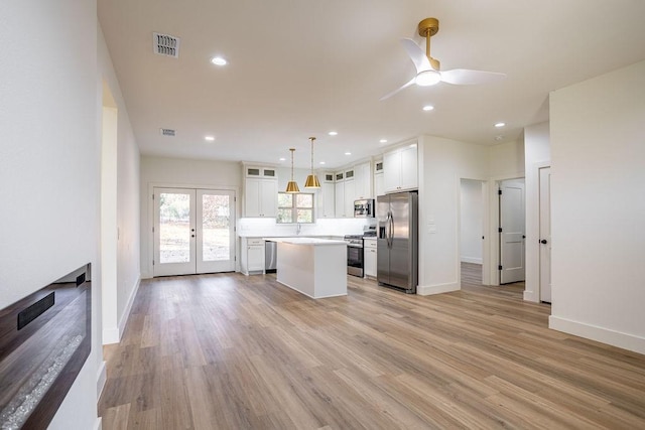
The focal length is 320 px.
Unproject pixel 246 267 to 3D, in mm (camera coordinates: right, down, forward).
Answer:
(-1805, 1243, 7543)

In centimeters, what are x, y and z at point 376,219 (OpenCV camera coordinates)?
(120, 9, 710)

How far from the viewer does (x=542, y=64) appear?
310cm

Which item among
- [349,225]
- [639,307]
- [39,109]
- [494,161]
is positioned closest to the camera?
[39,109]

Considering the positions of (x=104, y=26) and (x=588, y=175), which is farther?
(x=588, y=175)

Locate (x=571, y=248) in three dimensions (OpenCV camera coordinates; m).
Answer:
(2.86, 0.38, 3.65)

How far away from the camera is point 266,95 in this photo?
379cm

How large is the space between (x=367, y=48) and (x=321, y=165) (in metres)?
5.87

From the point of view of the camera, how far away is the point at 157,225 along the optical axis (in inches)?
287

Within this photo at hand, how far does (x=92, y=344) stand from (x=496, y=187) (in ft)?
21.9

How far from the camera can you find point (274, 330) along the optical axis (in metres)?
3.73

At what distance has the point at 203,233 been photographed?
25.3 feet

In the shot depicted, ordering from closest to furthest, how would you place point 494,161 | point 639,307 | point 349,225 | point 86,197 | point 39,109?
1. point 39,109
2. point 86,197
3. point 639,307
4. point 494,161
5. point 349,225

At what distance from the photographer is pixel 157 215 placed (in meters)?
7.29

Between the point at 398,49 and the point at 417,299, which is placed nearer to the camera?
the point at 398,49

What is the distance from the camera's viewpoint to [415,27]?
8.18 feet

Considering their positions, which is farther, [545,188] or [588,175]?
[545,188]

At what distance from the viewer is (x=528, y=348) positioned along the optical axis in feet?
10.5

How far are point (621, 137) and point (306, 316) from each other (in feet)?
13.3

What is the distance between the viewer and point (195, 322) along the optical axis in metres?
4.03

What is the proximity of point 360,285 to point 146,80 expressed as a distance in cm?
490

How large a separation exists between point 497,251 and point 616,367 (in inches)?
145

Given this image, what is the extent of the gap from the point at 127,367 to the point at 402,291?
172 inches
